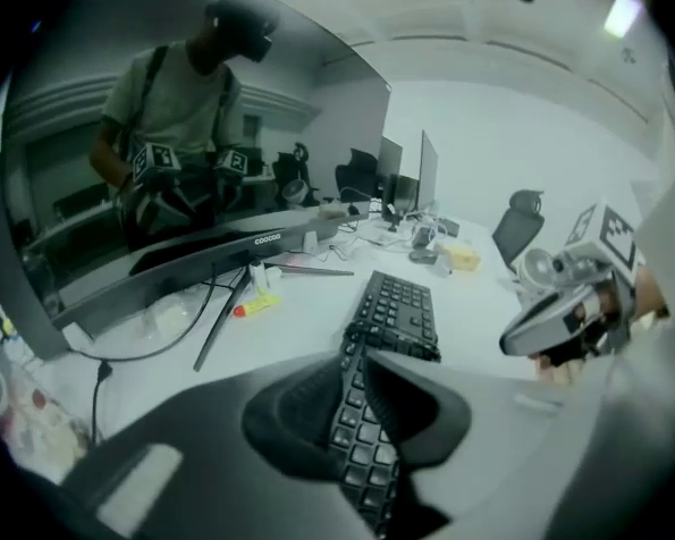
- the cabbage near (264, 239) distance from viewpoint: Not in frame.
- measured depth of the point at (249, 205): 8.2 in.
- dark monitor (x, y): (266, 171)
